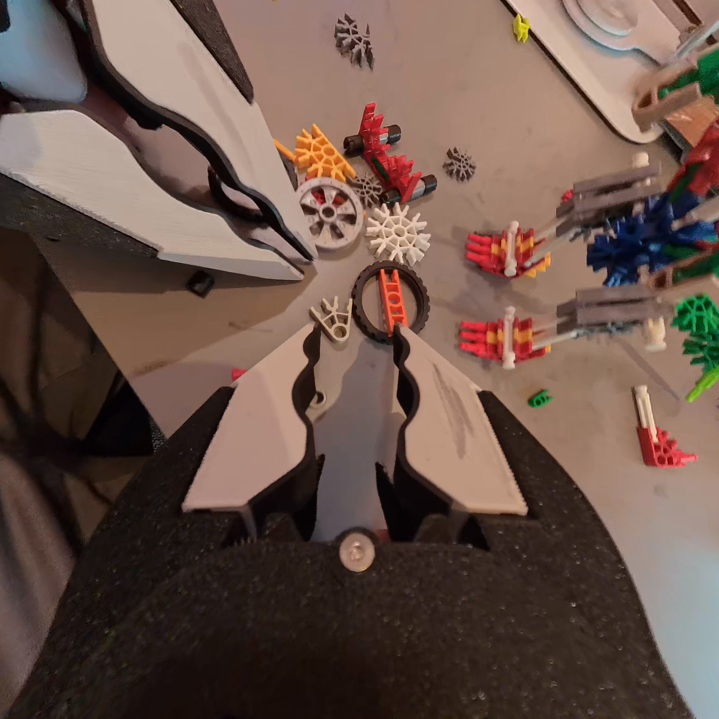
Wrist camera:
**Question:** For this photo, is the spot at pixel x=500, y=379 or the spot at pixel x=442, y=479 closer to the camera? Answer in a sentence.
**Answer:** When the spot at pixel x=500, y=379 and the spot at pixel x=442, y=479 are compared by distance to the camera, the closer is the spot at pixel x=442, y=479.

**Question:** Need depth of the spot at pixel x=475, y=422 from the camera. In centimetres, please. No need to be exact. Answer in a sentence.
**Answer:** The z-distance from the camera to the spot at pixel x=475, y=422 is 8 centimetres.

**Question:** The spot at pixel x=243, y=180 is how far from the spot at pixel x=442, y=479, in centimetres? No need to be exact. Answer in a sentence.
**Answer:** Measured in 3D, the distance from the spot at pixel x=442, y=479 to the spot at pixel x=243, y=180 is 12 centimetres.

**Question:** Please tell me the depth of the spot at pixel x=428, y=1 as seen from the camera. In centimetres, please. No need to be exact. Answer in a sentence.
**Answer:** The spot at pixel x=428, y=1 lies at roughly 22 centimetres from the camera.

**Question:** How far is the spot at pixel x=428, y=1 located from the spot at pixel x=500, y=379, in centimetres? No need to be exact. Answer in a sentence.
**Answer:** The spot at pixel x=428, y=1 and the spot at pixel x=500, y=379 are 28 centimetres apart.

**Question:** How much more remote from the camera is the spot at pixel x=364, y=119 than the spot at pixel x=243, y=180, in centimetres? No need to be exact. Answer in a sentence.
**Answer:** From the viewpoint, the spot at pixel x=364, y=119 is farther than the spot at pixel x=243, y=180 by approximately 6 centimetres.

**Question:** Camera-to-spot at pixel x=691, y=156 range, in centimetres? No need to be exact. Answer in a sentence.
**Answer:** The spot at pixel x=691, y=156 appears at a camera distance of 11 centimetres.

